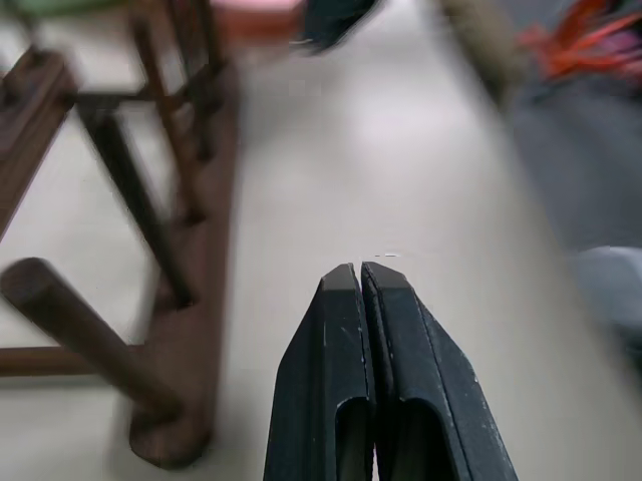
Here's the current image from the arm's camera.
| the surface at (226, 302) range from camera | 6in |
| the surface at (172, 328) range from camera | 5in |
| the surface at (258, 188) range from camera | 8in |
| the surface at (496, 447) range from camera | 2in |
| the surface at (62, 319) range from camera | 3in |
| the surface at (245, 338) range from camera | 6in |
